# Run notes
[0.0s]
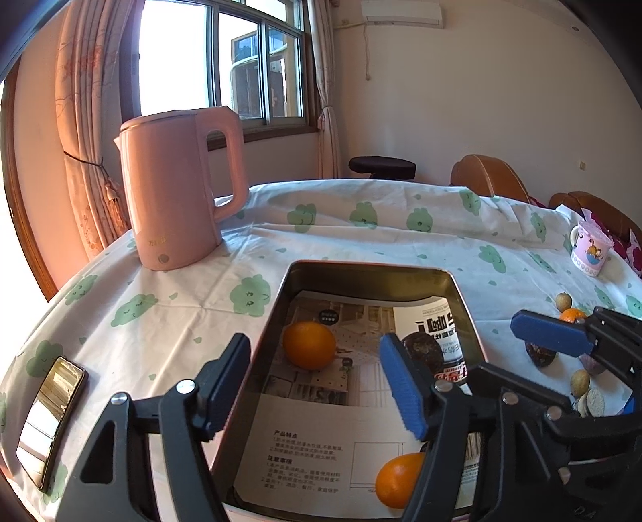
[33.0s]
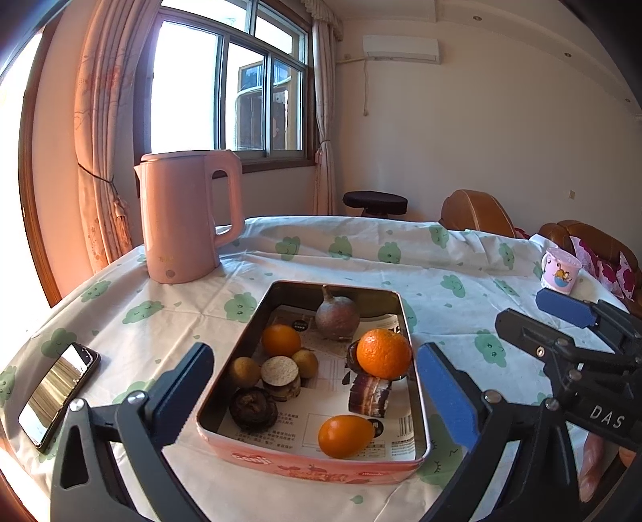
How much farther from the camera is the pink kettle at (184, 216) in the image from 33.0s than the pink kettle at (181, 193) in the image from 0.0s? 0.067 meters
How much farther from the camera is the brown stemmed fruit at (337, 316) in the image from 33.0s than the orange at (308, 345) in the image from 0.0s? 0.078 meters
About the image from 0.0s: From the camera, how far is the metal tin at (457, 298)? 0.177 meters
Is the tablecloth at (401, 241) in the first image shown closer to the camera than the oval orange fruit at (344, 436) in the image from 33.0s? No
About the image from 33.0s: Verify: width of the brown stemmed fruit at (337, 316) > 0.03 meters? Yes
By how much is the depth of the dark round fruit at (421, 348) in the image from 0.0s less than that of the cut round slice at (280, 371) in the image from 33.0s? 0.027 meters
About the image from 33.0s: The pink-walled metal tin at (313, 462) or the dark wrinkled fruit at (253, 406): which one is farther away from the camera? The dark wrinkled fruit
